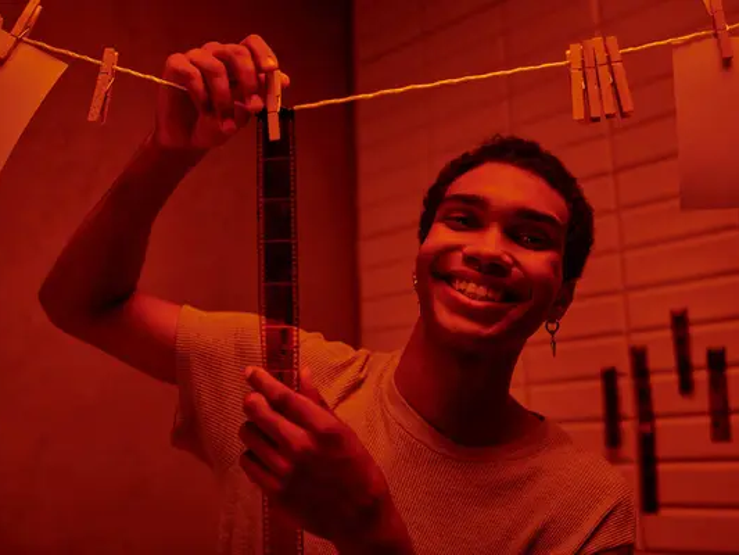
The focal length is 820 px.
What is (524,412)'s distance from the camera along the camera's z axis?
41.4 inches

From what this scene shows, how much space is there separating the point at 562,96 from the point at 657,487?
2.22ft

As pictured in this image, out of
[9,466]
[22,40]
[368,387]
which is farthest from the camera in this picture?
[9,466]

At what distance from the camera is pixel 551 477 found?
0.96 metres

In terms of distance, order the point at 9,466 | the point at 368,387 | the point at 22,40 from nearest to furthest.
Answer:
1. the point at 22,40
2. the point at 368,387
3. the point at 9,466

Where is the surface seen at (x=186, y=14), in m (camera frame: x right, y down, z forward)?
(-0.33, -0.47, 1.48)

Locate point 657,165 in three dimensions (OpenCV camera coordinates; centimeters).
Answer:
(46, -18, 131)

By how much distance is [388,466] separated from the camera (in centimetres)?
92

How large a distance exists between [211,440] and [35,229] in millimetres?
537

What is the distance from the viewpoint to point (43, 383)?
4.11 ft

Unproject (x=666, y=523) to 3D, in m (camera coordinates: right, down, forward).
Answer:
(0.46, 0.38, 1.25)

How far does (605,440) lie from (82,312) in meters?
0.84

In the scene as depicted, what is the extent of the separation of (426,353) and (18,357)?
0.65 metres

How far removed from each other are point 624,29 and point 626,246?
0.37 metres

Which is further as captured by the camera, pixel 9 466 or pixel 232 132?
pixel 9 466

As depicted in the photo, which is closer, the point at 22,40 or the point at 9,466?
the point at 22,40

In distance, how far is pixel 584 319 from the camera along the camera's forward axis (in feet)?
4.51

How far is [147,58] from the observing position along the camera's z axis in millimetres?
1416

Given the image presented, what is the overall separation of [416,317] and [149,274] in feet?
1.68

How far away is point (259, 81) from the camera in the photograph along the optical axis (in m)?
0.79

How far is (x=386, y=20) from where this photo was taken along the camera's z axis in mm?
1733

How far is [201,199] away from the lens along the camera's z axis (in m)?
1.45

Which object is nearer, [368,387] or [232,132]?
[232,132]
